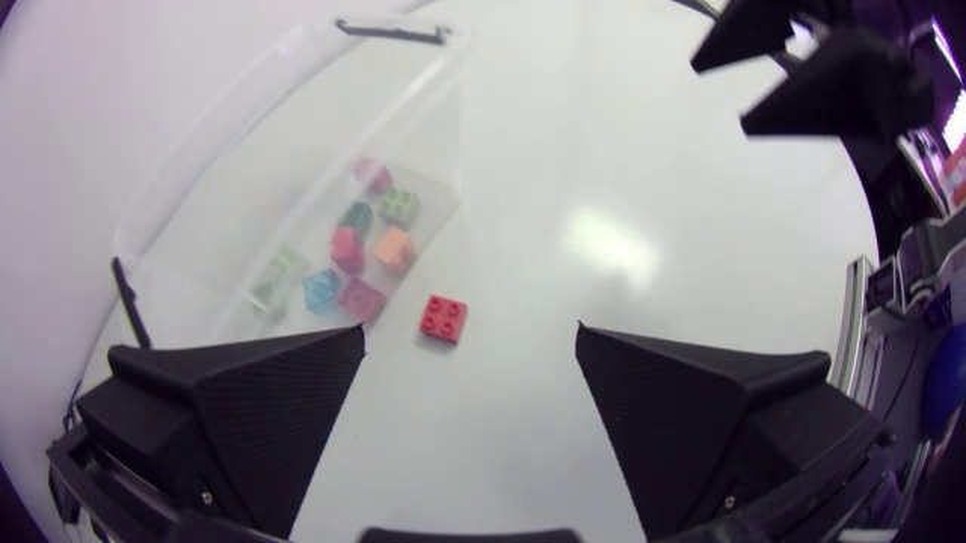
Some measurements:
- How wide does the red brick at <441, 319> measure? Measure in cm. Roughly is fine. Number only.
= 3
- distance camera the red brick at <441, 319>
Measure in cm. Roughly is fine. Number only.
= 27
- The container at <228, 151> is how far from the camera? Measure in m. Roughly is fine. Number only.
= 0.23
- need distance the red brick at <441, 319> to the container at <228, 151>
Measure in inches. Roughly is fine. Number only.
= 9
